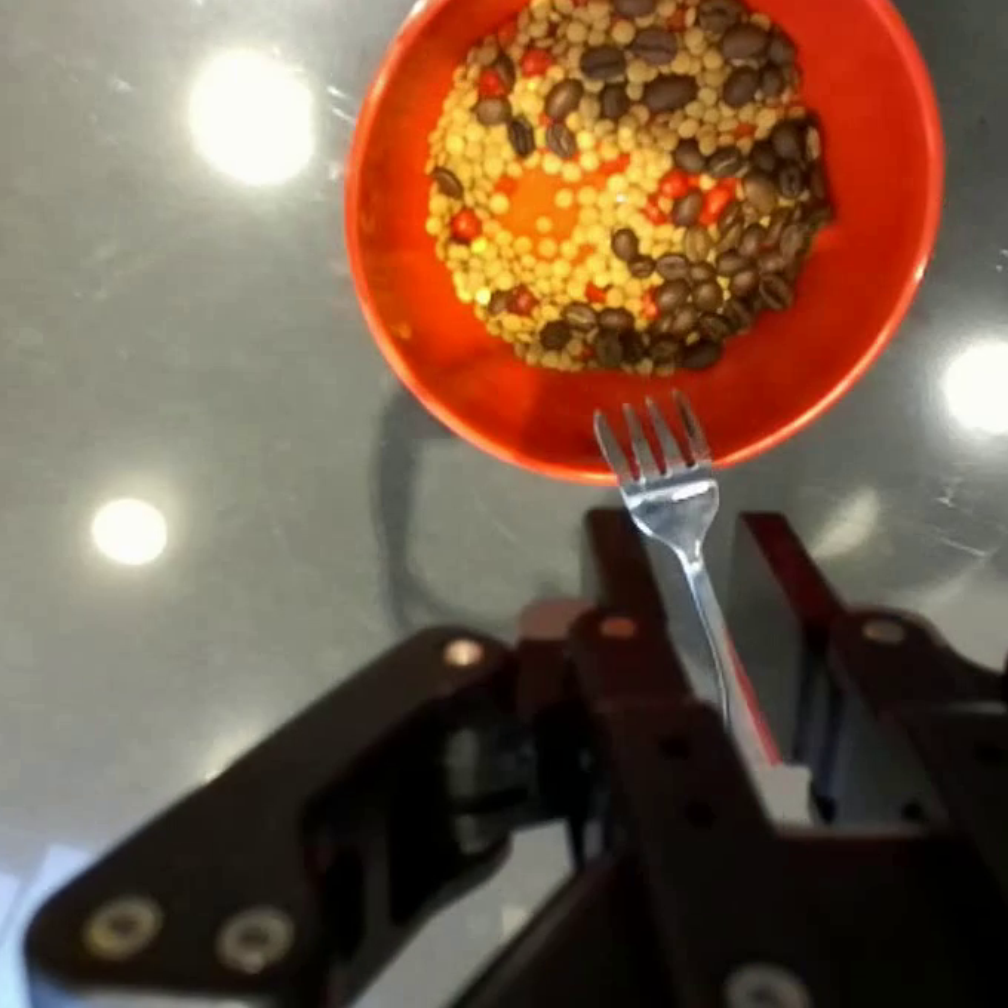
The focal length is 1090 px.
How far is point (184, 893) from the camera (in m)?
0.09
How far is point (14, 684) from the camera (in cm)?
37.5
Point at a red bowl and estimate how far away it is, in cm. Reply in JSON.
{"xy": [515, 405], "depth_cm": 29.7}
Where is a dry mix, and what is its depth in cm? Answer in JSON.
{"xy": [626, 217], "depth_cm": 29.0}
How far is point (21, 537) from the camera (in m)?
0.35
